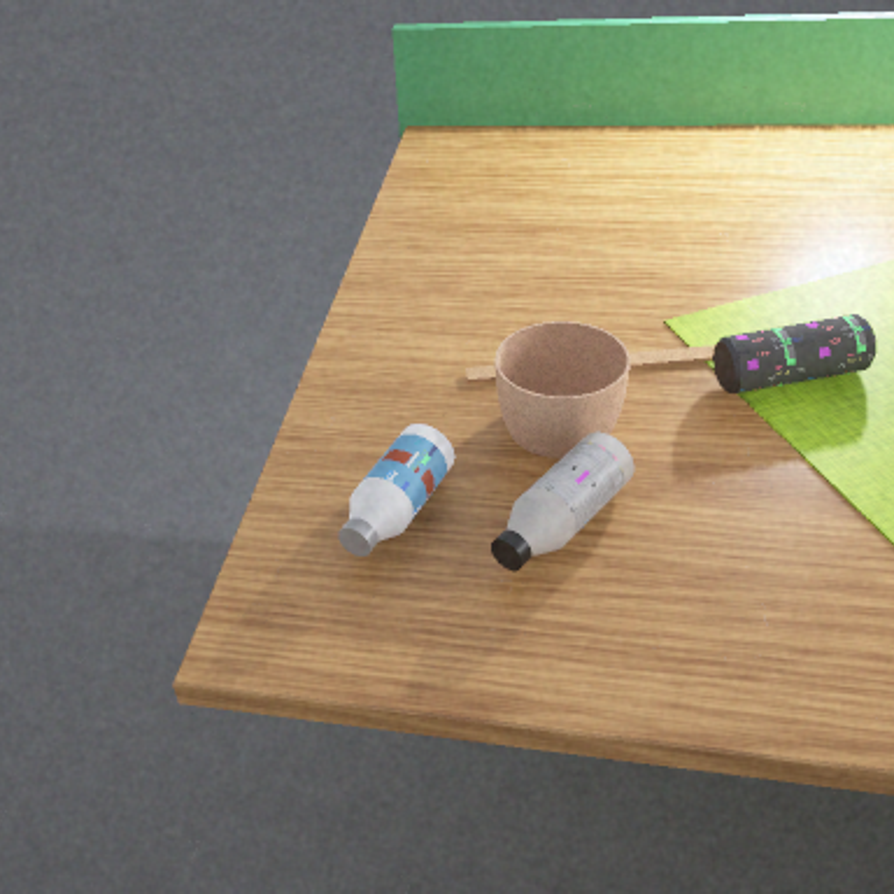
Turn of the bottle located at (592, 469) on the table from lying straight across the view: 51 deg
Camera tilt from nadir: 50 deg
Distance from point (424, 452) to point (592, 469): 5 inches
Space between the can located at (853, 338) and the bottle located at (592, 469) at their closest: 6 inches
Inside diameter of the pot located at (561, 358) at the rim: 4 inches
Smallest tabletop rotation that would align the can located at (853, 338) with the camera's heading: 79 deg
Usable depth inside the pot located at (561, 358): 3 inches
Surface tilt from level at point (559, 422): 85 deg
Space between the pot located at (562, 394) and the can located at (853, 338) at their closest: 4 inches
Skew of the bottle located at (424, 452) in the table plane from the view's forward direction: 28 deg
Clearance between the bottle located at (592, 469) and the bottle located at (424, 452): 3 inches
